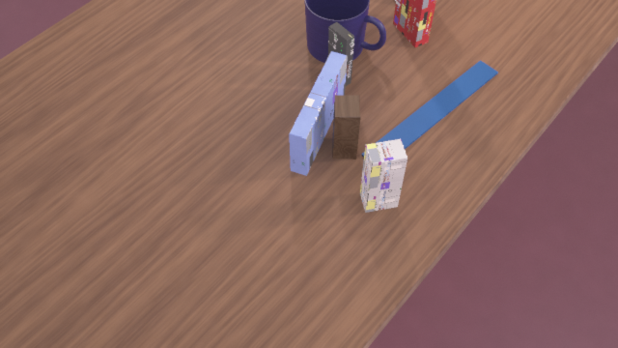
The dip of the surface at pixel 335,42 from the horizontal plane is 90 degrees.
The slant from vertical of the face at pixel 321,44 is 3 degrees.
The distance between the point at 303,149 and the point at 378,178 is 11.0 cm.
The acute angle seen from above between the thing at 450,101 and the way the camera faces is 47 degrees.
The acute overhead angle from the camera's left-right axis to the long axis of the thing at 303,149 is 69 degrees.
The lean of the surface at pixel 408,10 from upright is 0 degrees.
